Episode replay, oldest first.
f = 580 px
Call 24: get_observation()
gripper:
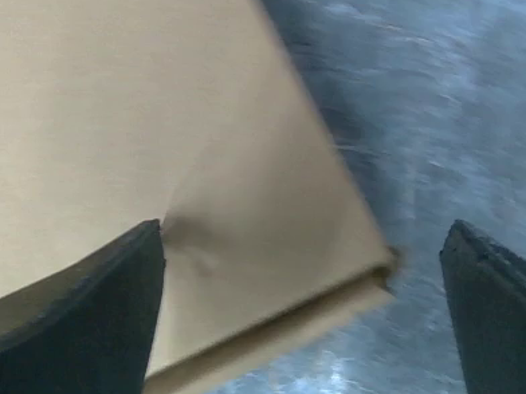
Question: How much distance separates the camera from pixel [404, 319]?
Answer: approximately 0.183 m

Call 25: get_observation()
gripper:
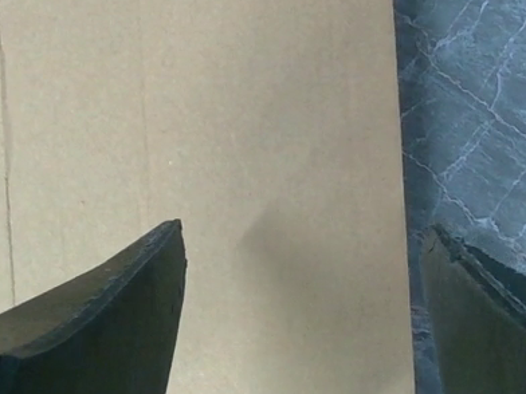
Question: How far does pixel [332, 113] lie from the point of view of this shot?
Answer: approximately 0.173 m

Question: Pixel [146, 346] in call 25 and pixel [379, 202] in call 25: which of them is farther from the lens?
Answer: pixel [379, 202] in call 25

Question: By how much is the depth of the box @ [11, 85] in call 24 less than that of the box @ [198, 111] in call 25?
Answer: 0.026 m

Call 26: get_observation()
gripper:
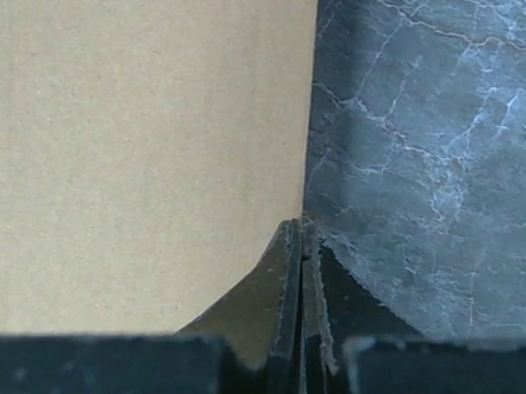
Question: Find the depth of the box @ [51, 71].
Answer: approximately 0.183 m

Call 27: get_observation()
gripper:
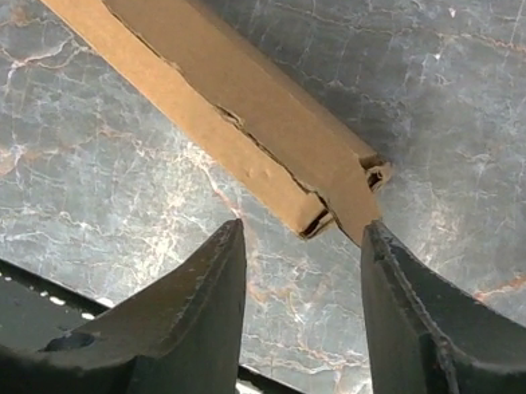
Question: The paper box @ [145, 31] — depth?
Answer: approximately 0.173 m

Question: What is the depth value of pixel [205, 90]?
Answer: approximately 0.173 m

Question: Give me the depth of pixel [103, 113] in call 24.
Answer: approximately 0.154 m

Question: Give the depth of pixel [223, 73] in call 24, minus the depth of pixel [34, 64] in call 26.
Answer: -0.033 m

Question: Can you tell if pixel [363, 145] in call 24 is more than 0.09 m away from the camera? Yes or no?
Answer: yes

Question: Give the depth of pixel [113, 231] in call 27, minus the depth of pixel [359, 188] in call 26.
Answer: 0.154 m

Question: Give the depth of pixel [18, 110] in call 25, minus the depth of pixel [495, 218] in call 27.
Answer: -0.092 m

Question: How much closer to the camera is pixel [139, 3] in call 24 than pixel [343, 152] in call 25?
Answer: 0.023 m

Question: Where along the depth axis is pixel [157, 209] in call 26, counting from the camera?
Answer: approximately 0.186 m

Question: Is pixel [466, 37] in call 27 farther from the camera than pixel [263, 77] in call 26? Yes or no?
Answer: yes

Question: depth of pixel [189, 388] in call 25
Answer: approximately 0.188 m

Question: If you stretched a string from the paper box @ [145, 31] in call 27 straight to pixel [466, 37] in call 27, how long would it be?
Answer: approximately 0.184 m

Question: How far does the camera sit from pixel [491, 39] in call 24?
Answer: approximately 0.166 m

